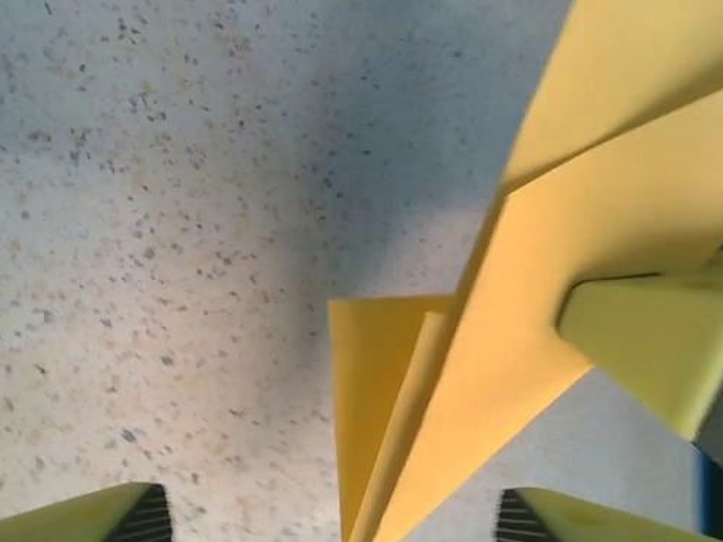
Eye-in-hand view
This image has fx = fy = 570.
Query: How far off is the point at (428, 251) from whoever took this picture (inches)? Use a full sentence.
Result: The point at (428, 251) sits 11.1 in from the camera.
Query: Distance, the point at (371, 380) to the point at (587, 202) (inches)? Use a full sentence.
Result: A string stretched from the point at (371, 380) to the point at (587, 202) would measure 2.9 in.
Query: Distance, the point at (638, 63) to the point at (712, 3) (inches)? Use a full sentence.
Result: The estimated distance from the point at (712, 3) to the point at (638, 63) is 0.7 in.
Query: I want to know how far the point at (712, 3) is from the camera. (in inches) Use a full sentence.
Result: The z-distance from the camera to the point at (712, 3) is 5.2 in.
